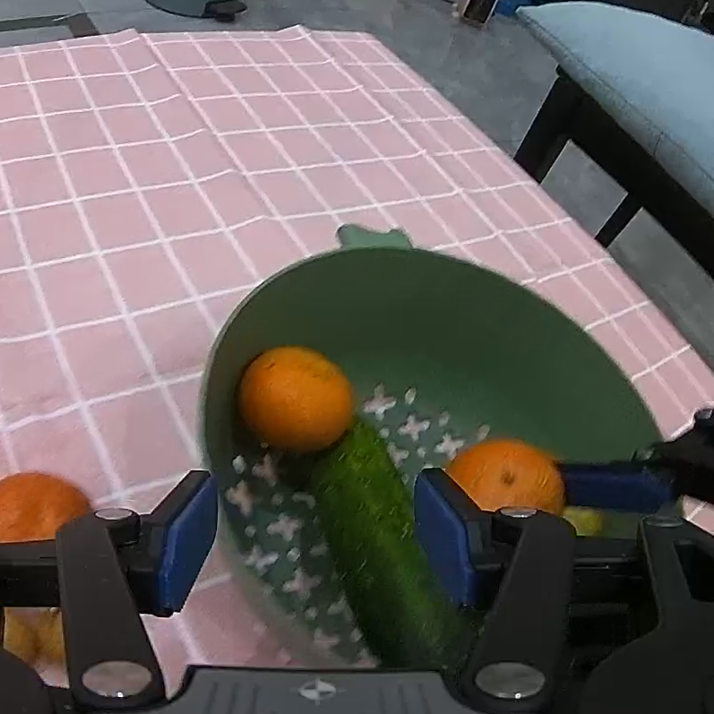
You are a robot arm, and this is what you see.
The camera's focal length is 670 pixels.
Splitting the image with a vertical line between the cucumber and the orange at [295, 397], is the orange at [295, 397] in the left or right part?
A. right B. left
B. left
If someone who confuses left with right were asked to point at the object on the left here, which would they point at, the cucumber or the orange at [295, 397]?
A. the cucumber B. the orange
A. the cucumber
